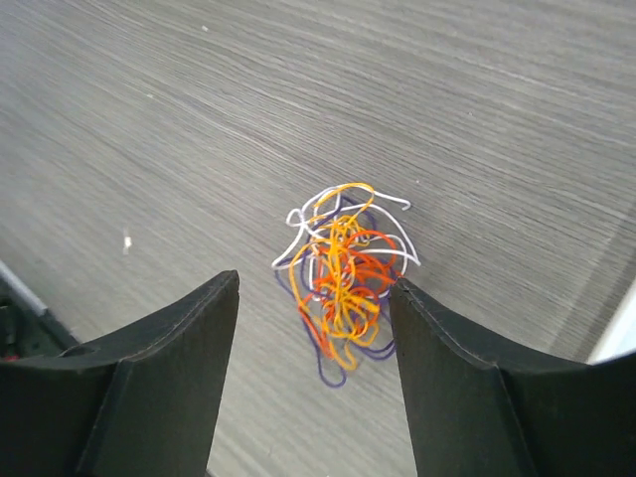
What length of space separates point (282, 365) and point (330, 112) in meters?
0.177

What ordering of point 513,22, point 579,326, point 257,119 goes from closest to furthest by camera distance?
1. point 579,326
2. point 513,22
3. point 257,119

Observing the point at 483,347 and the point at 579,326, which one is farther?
the point at 579,326

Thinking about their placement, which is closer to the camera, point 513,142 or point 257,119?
point 513,142

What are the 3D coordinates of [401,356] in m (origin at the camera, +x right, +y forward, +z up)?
(0.027, 0.128, -0.039)

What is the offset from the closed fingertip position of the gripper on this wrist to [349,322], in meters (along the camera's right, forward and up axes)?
(0.021, 0.091, -0.034)

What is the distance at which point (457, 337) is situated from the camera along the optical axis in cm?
8.7

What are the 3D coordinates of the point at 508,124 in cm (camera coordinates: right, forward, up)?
(11.1, 22.7, 6.7)

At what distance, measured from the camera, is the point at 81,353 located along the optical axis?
2.93 inches

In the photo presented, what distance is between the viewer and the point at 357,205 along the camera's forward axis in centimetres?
25.5

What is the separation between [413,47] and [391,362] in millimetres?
202

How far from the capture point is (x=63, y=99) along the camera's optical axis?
1.221ft

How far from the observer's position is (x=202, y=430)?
0.107 meters

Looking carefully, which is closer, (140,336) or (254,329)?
(140,336)

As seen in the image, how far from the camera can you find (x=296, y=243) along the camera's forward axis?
0.270 meters

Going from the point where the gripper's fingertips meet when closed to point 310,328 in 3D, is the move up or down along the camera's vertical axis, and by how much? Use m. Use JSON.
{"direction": "down", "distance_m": 0.042}

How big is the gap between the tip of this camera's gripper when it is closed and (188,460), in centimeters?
7.2

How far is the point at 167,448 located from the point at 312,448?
0.645 feet

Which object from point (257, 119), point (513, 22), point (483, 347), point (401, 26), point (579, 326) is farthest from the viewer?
point (257, 119)

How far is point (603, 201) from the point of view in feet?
0.678

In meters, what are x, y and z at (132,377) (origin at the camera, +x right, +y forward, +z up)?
(-0.032, 0.067, -0.024)

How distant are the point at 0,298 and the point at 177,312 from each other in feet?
1.197

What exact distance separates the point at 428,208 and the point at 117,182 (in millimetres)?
263

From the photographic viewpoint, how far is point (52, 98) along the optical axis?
378 millimetres

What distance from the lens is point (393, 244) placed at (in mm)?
241

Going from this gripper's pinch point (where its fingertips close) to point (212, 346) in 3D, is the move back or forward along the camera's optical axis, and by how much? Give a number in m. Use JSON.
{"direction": "back", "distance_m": 0.034}

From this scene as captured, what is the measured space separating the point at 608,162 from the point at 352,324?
168mm
